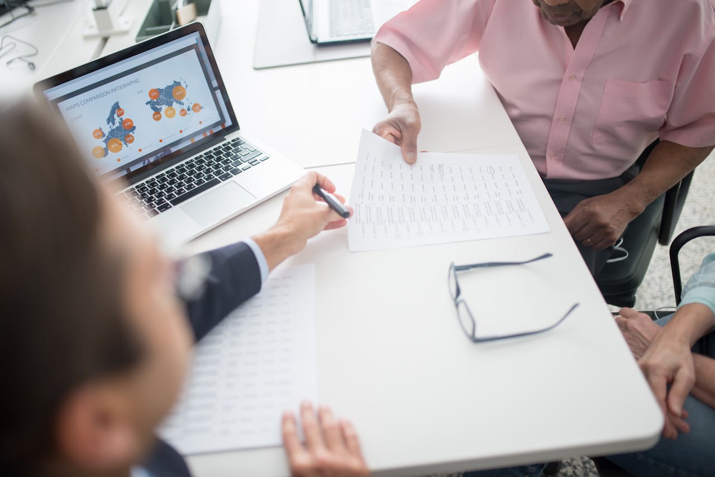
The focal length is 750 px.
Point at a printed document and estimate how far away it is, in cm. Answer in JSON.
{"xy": [438, 198], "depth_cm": 106.3}
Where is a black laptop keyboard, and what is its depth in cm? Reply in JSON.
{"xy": [193, 177], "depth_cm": 112.7}
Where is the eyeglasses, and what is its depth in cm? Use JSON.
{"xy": [467, 311], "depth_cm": 91.7}
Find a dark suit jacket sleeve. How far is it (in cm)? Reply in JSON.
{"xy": [224, 287], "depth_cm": 92.7}
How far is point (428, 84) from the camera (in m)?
1.329
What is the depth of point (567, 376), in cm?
85.2
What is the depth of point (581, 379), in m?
0.848
